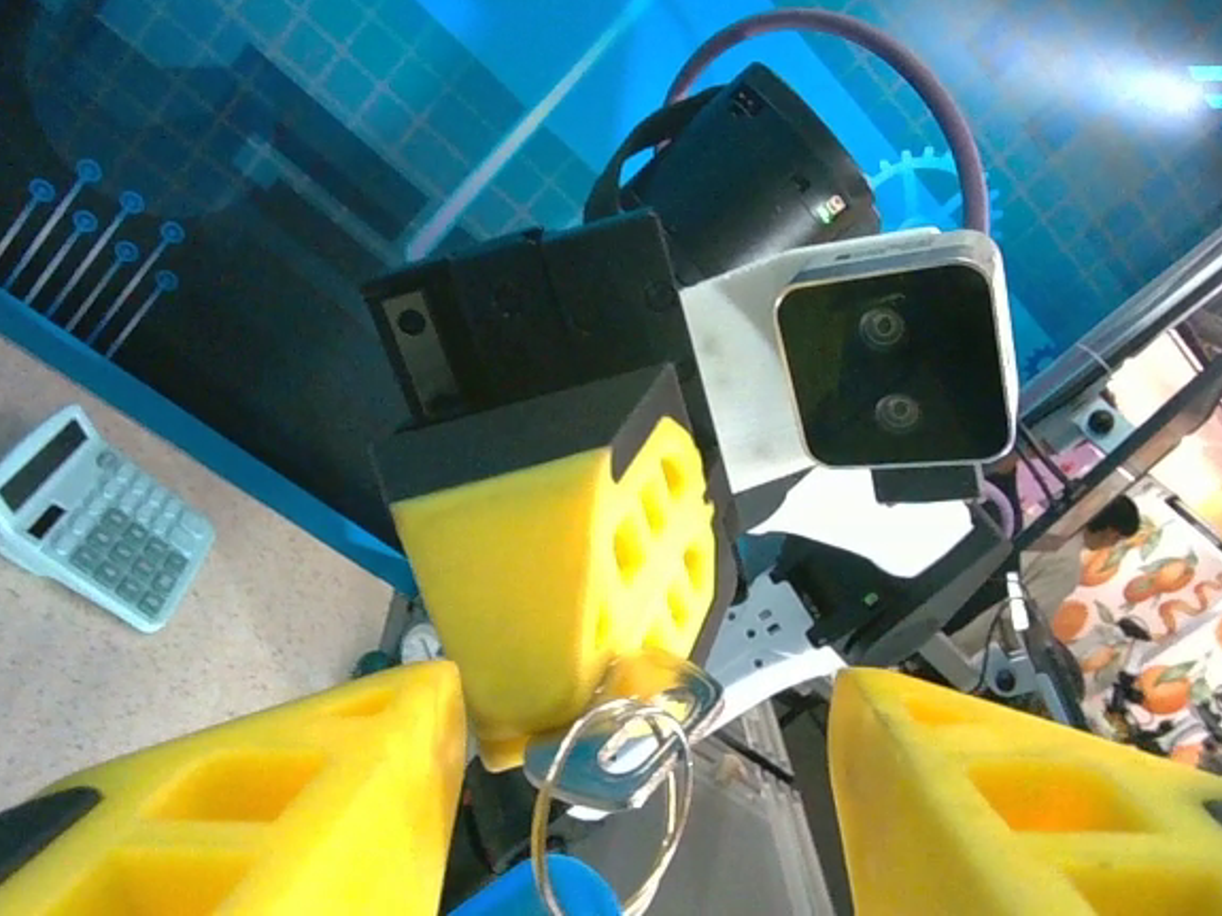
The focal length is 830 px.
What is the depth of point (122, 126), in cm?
63.7
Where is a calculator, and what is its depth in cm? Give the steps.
Pixel: (73, 511)
Edge pixels: (9, 454), (178, 600)
Size in pixels = √((178 - 9)² + (600 - 454)²) = 223 px
Physical size ≈ 14.2 cm
Distance = focal length · physical size / size in pixels = 830 · 14.2 / 223 = 52.9 cm
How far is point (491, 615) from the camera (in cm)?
11.3
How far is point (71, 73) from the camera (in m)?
0.62
